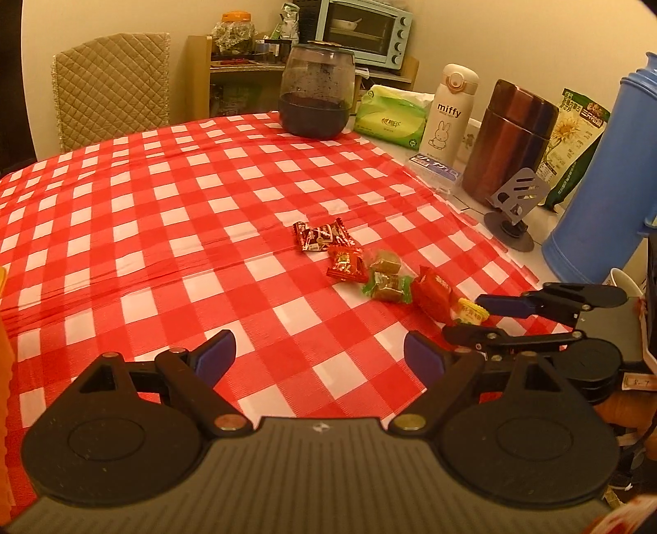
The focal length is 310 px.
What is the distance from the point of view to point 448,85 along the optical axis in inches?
15.60

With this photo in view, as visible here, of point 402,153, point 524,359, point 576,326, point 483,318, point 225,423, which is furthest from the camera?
point 402,153

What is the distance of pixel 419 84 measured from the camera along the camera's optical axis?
1.16 m

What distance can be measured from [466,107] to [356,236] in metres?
0.31

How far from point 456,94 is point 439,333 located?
378mm

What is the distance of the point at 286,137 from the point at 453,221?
29.8 cm

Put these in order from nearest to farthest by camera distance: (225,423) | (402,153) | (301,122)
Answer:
(225,423) < (301,122) < (402,153)

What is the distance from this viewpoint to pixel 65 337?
0.553 ft

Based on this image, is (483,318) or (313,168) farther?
(313,168)

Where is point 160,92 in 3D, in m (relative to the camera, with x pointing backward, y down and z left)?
(-0.846, -0.581, 0.556)

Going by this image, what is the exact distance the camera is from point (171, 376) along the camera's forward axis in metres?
0.08

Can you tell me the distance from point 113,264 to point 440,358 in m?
0.26

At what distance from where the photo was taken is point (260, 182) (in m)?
0.36

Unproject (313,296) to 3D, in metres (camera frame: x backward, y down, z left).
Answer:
(-0.244, 0.030, 0.006)

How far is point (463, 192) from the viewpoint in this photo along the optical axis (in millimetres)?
448

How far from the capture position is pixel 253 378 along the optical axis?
0.18 metres

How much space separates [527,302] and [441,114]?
0.35 meters

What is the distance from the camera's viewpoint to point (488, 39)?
2.530 feet

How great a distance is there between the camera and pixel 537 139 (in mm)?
339

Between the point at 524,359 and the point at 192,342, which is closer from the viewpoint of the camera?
the point at 524,359

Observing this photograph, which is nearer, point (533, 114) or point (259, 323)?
point (259, 323)

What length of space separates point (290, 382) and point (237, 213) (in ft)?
0.62

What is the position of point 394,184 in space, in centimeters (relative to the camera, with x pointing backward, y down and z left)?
(-40.3, -10.3, -10.2)
